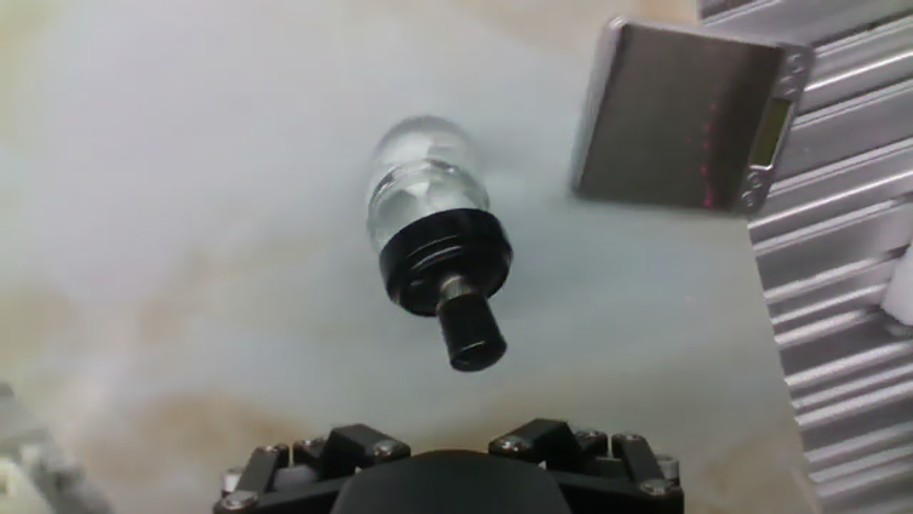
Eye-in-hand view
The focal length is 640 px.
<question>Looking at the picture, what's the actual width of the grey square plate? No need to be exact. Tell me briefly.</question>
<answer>Roughly 13 cm.</answer>
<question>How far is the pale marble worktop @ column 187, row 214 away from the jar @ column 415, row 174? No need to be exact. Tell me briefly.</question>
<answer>Looks like 18 cm.</answer>
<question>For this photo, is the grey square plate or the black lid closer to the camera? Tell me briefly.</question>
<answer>The nearer one is the black lid.</answer>
